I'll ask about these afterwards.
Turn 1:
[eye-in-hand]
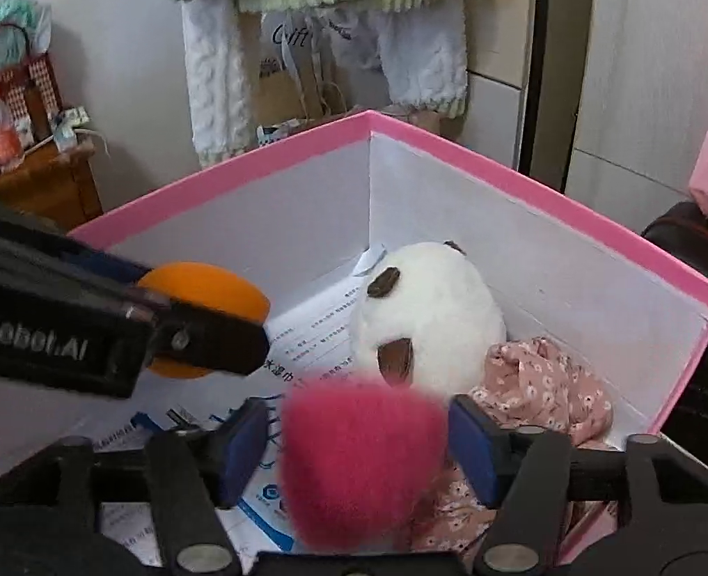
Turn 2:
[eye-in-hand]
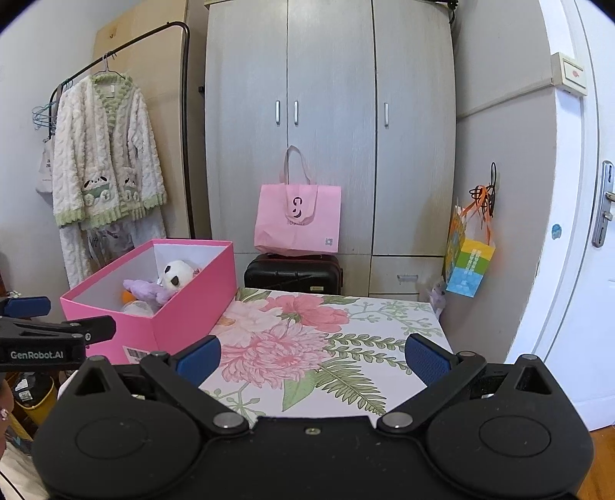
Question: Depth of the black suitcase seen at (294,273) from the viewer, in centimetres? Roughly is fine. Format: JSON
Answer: {"result_cm": 103}

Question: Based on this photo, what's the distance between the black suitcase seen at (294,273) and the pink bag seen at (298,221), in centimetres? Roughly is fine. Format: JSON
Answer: {"result_cm": 19}

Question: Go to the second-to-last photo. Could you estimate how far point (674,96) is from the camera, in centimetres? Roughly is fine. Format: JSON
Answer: {"result_cm": 65}

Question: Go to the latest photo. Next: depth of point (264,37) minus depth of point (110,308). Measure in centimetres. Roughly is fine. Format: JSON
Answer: {"result_cm": 44}

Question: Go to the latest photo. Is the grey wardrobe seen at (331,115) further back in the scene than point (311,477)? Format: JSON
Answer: {"result": true}

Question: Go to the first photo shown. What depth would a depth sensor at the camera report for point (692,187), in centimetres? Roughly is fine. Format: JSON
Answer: {"result_cm": 56}

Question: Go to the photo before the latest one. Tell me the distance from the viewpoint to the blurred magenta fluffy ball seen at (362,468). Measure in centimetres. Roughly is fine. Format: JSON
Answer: {"result_cm": 12}

